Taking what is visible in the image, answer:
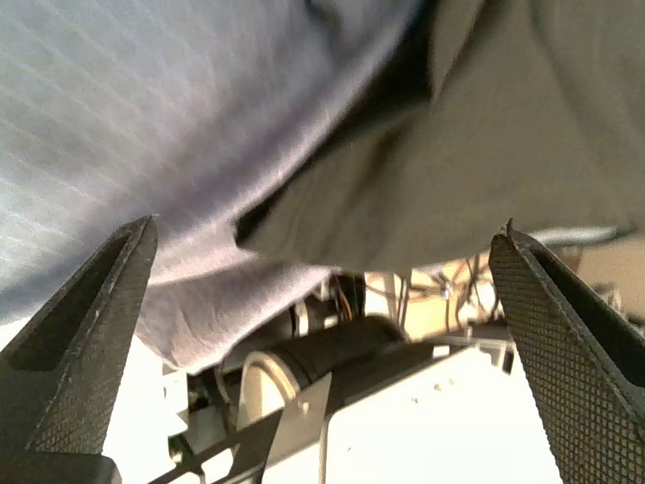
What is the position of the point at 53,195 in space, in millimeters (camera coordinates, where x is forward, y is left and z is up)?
(126, 75, 13)

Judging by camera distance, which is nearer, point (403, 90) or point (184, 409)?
point (403, 90)

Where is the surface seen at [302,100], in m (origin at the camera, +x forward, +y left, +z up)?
(0.147, 0.007, 0.044)

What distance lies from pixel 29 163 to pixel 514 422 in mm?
394

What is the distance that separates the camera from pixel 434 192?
20.7 centimetres

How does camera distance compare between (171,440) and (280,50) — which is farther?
(171,440)

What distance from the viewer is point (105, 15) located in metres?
0.113

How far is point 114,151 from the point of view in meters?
0.129

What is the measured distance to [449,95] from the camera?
186 mm

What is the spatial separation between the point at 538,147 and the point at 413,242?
8.2cm

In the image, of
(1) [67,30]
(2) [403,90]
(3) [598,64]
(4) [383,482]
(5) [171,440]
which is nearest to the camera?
(1) [67,30]

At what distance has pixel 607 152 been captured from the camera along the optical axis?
281 mm

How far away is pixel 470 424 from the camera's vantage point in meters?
0.387

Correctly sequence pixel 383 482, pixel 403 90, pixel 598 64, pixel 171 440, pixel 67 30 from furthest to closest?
1. pixel 171 440
2. pixel 383 482
3. pixel 598 64
4. pixel 403 90
5. pixel 67 30

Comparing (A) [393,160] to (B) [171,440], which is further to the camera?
(B) [171,440]

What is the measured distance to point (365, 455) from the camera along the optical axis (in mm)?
367

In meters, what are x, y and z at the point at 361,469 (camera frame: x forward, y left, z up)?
(0.365, -0.029, -0.176)

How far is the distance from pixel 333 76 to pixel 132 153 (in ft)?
0.215

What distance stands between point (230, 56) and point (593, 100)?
0.199 m

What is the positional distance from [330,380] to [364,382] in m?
0.030

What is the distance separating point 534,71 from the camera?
0.687ft

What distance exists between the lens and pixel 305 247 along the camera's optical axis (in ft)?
0.593

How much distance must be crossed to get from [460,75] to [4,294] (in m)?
0.178
